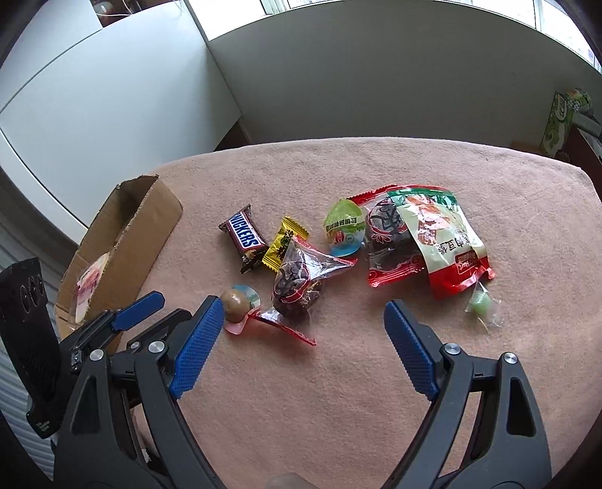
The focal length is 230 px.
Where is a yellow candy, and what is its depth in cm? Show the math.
Location: (284, 245)
Endpoints: (272, 270), (298, 222)
Apparent size = √((298 − 272)² + (270 − 222)²) = 55 px
Physical size ≈ 4.8 cm
Distance from the camera = focal length × physical size ÷ apparent size = 230 × 4.8 ÷ 55 = 20.1 cm
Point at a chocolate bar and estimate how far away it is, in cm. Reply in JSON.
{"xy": [245, 239], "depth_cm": 20.3}
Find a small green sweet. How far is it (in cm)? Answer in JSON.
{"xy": [482, 305], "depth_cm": 12.0}
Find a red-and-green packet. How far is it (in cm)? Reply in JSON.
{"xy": [440, 237], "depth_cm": 14.5}
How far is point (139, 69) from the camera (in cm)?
32.9
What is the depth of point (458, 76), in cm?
41.0
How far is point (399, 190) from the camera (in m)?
0.176
